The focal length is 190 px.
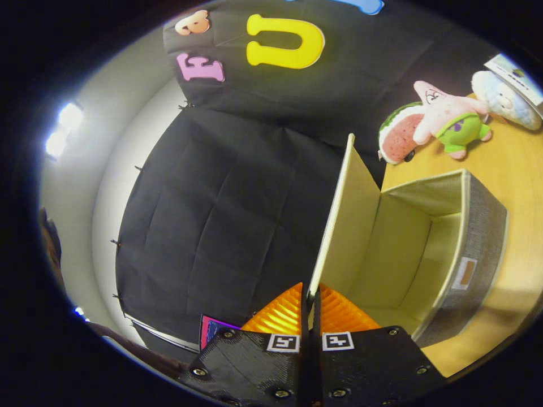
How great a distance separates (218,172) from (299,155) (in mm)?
466

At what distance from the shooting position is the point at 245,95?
0.81 meters

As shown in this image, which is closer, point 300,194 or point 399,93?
point 399,93

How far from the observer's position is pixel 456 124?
187 mm

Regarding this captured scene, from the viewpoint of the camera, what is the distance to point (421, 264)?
0.26 m

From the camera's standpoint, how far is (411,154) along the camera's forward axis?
46.0 cm

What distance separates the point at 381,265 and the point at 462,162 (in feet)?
1.12

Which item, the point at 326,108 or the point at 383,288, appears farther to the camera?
the point at 326,108

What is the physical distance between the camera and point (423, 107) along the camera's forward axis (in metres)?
0.29

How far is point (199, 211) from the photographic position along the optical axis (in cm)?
97.0

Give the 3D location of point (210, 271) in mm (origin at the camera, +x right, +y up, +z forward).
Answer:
(-347, -409, 911)

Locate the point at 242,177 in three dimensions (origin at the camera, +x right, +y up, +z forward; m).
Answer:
(-0.159, 0.159, 0.999)

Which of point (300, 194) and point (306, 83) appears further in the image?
point (300, 194)

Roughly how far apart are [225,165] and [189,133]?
1.340 feet

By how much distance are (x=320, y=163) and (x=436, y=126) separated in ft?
2.49

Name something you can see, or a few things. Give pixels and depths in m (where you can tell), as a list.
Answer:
- rectangular storage box (479, 237)
- thin cream-coloured lid panel (348, 226)
- light wooden tabletop (528, 169)
- pale blue-white plush (502, 99)
- watermelon-slice plush (397, 135): 0.414 m

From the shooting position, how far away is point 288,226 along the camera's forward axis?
948 mm

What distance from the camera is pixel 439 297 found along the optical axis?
0.318ft
